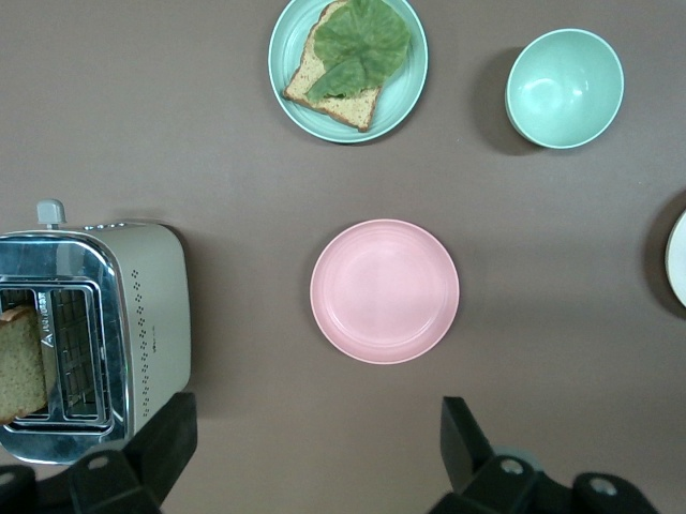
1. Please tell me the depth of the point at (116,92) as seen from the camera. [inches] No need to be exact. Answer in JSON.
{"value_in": 22}
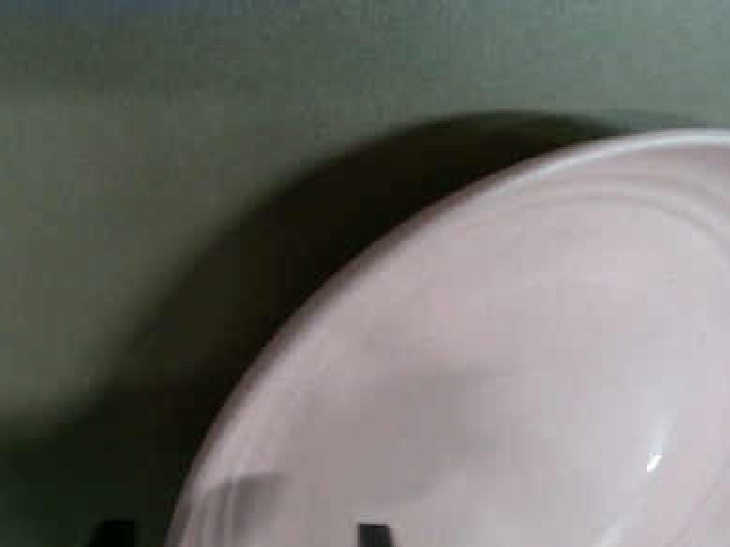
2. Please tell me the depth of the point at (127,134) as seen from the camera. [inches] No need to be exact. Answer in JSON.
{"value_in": 5}
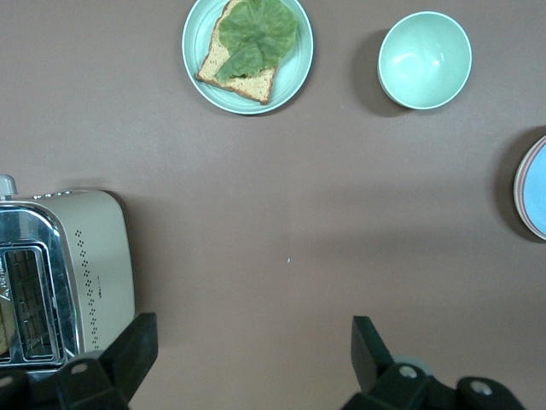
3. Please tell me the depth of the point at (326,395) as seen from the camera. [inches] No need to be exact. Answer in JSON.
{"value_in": 24}
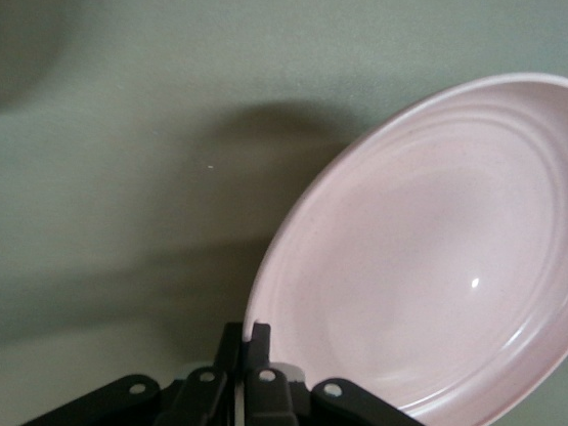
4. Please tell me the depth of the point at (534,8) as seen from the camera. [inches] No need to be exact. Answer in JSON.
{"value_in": 10}
